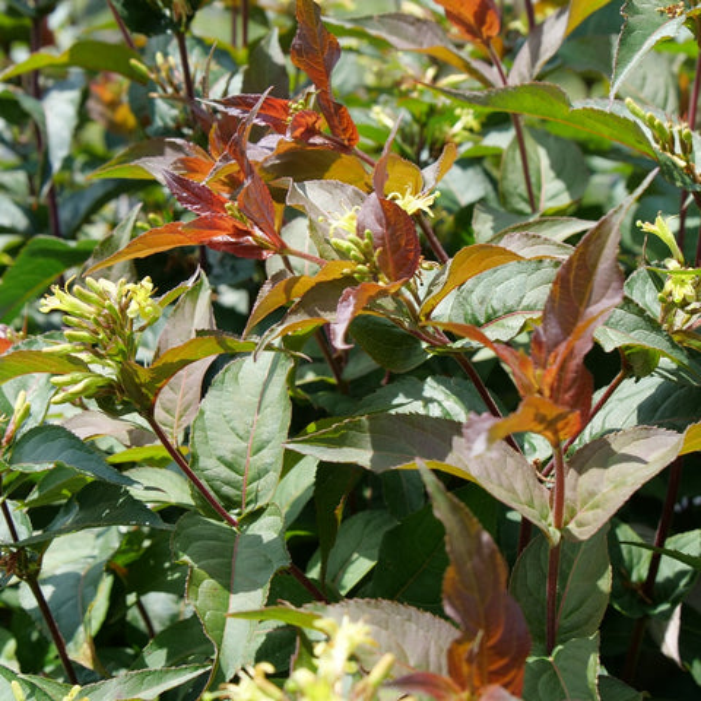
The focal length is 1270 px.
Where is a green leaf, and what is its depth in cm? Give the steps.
Pixel: (437, 454)
Edges: (291, 440), (548, 492)
Span in pixels = √((548 - 291)² + (492 - 440)²) = 262 px
Real span ≈ 8.0 cm
Distance = focal length · real span / span in pixels = 1270 · 8.0 / 262 = 38.8 cm
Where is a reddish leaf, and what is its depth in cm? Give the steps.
Pixel: (478, 602)
Edges: (431, 473), (507, 690)
Span in pixels = √((507 - 431)² + (690 - 473)²) = 230 px
Real span ≈ 6.0 cm
Distance = focal length · real span / span in pixels = 1270 · 6.0 / 230 = 33.1 cm
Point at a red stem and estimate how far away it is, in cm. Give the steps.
Pixel: (555, 549)
Edges: (549, 653), (560, 444)
Span in pixels = √((560 - 549)² + (653 - 444)²) = 209 px
Real span ≈ 6.2 cm
Distance = focal length · real span / span in pixels = 1270 · 6.2 / 209 = 37.7 cm
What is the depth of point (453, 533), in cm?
33.2
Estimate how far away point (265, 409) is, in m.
0.467
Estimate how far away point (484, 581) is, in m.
0.334
